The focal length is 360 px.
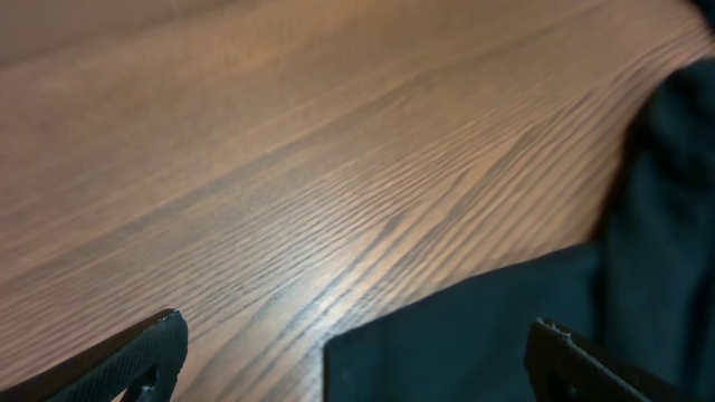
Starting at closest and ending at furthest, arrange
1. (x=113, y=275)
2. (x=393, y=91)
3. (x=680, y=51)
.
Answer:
(x=113, y=275) → (x=393, y=91) → (x=680, y=51)

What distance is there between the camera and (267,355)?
21.6 cm

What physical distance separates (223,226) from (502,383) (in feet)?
0.682

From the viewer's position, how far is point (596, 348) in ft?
0.242

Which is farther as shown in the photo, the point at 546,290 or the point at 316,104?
the point at 316,104

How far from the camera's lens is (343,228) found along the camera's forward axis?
260 millimetres

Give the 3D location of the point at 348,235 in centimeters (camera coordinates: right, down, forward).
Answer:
(-0.8, 2.3, 25.9)

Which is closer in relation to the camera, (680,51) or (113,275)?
(113,275)

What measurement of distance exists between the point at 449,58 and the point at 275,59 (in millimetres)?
168

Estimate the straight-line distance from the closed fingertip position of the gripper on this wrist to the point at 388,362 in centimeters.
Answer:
14.5

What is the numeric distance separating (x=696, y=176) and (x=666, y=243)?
0.070 metres

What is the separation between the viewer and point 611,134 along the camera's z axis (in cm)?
35.1

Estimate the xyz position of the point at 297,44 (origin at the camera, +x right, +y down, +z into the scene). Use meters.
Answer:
(-0.055, -0.144, 0.329)

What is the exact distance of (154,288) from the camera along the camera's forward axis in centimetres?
22.1

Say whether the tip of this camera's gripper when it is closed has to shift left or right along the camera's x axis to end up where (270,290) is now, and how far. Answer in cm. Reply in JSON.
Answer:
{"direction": "left", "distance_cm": 5.5}

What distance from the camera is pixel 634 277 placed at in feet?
0.809

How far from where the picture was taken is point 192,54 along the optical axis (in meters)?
0.303

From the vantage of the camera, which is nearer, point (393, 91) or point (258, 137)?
point (258, 137)

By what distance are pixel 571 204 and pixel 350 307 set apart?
209 millimetres

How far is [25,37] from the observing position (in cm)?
26.4

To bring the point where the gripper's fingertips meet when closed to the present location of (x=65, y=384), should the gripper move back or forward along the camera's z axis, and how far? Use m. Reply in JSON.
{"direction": "back", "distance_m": 0.037}

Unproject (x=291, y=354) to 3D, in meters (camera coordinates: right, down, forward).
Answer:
(-0.041, 0.092, 0.219)

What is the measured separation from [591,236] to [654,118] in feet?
0.411

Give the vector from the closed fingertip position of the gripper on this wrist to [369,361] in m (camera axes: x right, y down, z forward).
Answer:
(0.007, 0.064, 0.127)

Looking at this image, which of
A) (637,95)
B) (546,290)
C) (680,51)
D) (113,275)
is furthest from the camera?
(680,51)

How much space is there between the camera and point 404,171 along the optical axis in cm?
29.0

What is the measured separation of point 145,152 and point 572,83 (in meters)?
0.402
